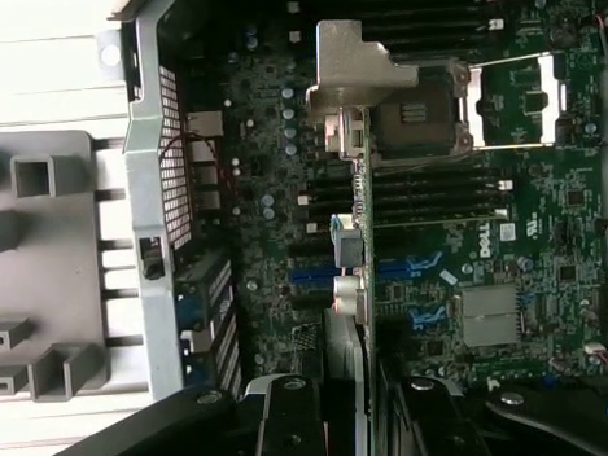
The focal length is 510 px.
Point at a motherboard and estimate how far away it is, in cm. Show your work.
Location: (485, 185)
Edge pixels: (199, 202), (600, 178)
Size in pixels = sqrt((600 - 199)^2 + (202 - 178)^2) = 402 px
Actual size ≈ 30.2 cm
Depth = focal length * actual size / size in pixels = 510 * 30.2 / 402 = 38.3 cm
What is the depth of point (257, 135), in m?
0.378
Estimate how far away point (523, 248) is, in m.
0.391
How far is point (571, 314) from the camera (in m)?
0.397
